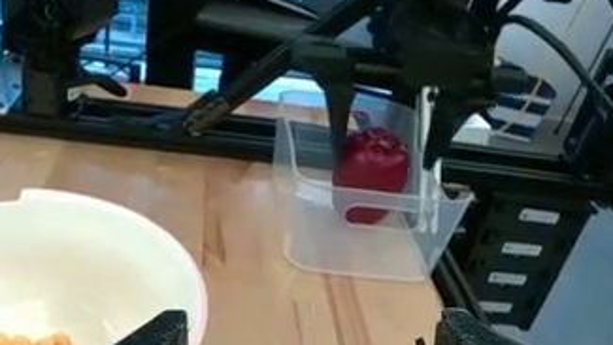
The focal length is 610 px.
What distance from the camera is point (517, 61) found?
3.441 m

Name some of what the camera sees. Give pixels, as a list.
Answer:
- clear container (380, 240)

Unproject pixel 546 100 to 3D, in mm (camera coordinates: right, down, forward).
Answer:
(1281, -378, 3477)

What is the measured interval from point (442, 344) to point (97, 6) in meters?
0.539

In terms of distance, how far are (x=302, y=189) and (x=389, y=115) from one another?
8.25 inches

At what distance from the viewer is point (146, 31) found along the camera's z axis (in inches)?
35.65

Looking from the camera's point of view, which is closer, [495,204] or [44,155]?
[44,155]

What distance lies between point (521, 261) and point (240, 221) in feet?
1.193

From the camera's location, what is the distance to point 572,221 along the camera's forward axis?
0.703 meters

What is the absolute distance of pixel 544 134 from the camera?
3.558 metres

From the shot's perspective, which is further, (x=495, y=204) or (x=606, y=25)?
(x=606, y=25)

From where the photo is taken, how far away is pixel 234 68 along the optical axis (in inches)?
35.57

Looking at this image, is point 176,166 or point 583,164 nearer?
point 176,166

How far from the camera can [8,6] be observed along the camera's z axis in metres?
0.553

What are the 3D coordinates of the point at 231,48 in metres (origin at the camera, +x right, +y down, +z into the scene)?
(-0.110, -0.177, 0.887)

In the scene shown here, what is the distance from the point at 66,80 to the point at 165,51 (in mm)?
329

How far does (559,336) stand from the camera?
75.08 inches

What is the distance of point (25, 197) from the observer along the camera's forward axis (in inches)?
12.96
